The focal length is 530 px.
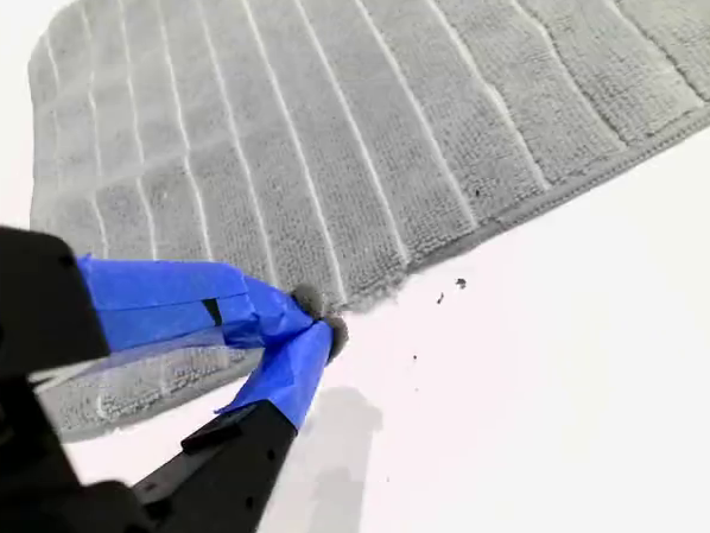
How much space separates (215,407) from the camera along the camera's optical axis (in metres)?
0.182

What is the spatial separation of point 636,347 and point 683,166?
2.23 inches

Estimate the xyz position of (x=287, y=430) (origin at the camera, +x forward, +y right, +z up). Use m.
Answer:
(0.102, -0.013, -0.031)

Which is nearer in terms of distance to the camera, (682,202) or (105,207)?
(682,202)

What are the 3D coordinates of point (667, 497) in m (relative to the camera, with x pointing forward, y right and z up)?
(0.124, 0.074, -0.055)

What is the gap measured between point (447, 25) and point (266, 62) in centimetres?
8.7

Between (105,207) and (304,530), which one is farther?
(105,207)

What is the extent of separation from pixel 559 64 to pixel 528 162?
41mm

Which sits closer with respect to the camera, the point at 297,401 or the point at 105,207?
the point at 297,401

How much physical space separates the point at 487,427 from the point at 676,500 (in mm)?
46

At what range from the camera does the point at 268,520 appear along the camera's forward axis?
0.160 metres

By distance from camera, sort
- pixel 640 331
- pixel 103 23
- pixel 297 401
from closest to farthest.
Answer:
1. pixel 297 401
2. pixel 640 331
3. pixel 103 23

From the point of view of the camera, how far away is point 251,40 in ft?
0.875

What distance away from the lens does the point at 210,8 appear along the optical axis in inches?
11.56

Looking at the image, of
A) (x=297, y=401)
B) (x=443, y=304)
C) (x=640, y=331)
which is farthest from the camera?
(x=443, y=304)

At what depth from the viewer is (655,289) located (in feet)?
0.474

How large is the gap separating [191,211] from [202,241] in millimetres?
18

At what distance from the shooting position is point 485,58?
204 mm

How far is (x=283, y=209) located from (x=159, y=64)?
0.141 metres

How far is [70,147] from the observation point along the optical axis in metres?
0.293

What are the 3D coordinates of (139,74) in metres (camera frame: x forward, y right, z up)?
(0.295, -0.116, 0.104)

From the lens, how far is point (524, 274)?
0.161 meters

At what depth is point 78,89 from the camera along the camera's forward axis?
1.033 ft
